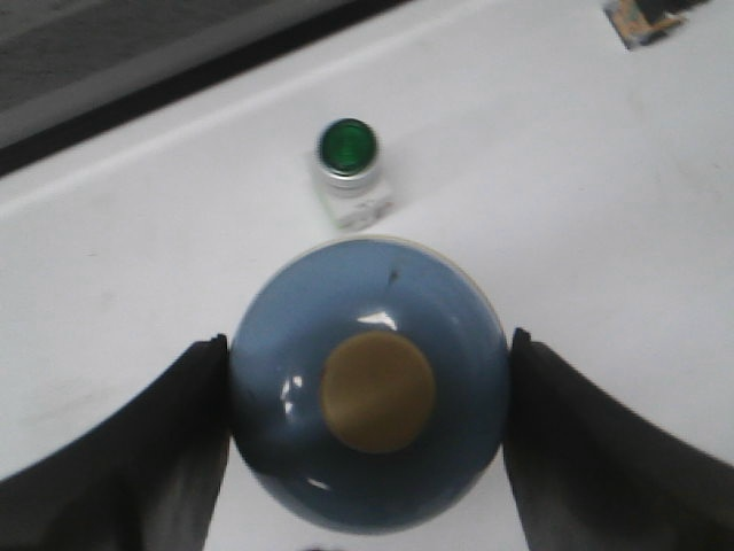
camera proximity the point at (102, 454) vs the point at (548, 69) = The point at (102, 454).
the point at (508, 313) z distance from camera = 0.294 meters.
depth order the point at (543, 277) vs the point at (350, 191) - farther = The point at (543, 277).
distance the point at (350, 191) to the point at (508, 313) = 0.112 meters.
